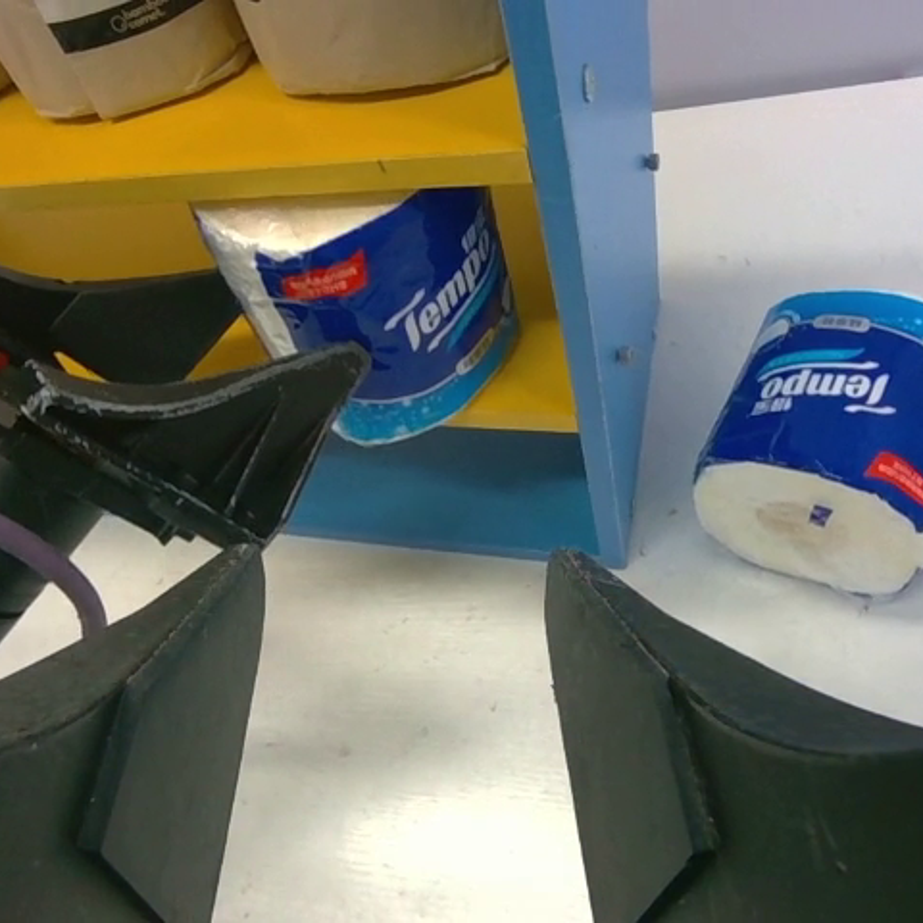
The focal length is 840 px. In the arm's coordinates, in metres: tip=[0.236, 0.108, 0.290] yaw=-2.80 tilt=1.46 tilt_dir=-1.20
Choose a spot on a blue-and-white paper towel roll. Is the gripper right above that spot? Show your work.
Blue-and-white paper towel roll: at (829, 470)
Going straight down, the gripper lands at: (574, 838)
Error right in the image: about 0.129 m
Error up in the image: about 0.120 m
Image right, in the arm's axes = (cos(yaw), sin(yaw)) = (cos(-2.80), sin(-2.80)) = (-0.942, -0.335)
Image up, in the arm's axes = (-sin(yaw), cos(yaw)) = (0.335, -0.942)
Move = error right * image right + error up * image up = 0.129 * (-0.942, -0.335) + 0.120 * (0.335, -0.942) = (-0.081, -0.156) m
Goal = tip + move = (0.236, 0.108) + (-0.081, -0.156) = (0.155, -0.048) m
Distance to move = sqrt((-0.081)^2 + (-0.156)^2) = 0.176 m
Lined up (within 0.02 m)? 0.176 >= 0.02, so no
